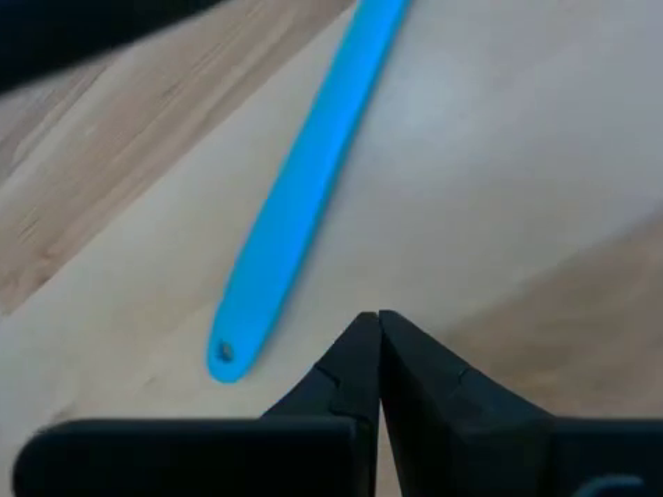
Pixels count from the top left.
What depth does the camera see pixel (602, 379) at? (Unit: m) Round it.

0.11m

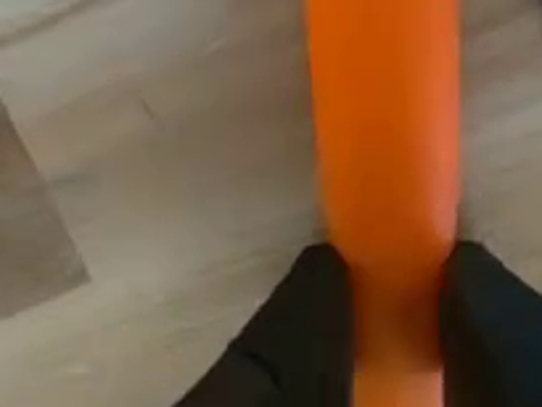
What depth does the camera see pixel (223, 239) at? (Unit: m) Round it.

0.10m

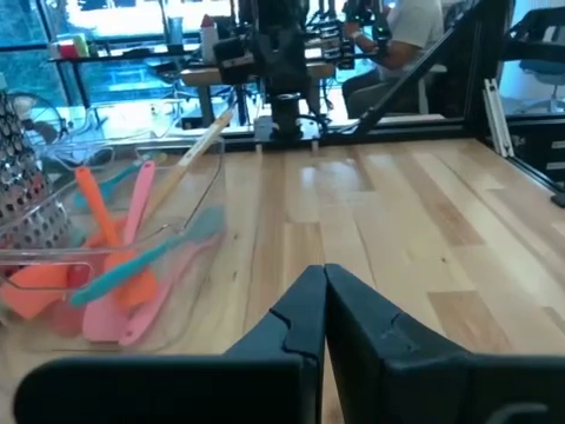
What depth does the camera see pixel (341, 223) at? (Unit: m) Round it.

0.47m

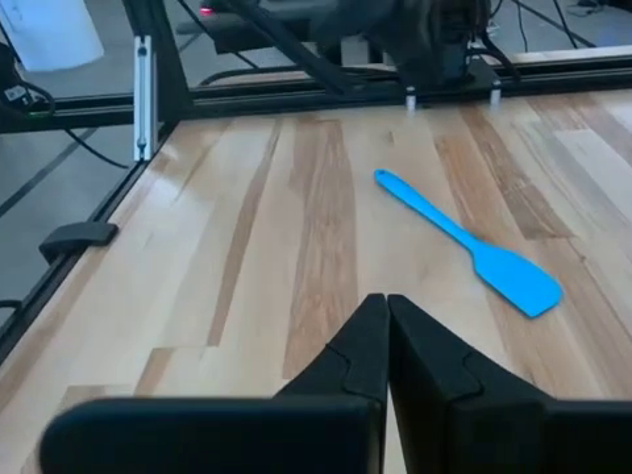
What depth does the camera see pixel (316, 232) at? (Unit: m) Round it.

0.36m

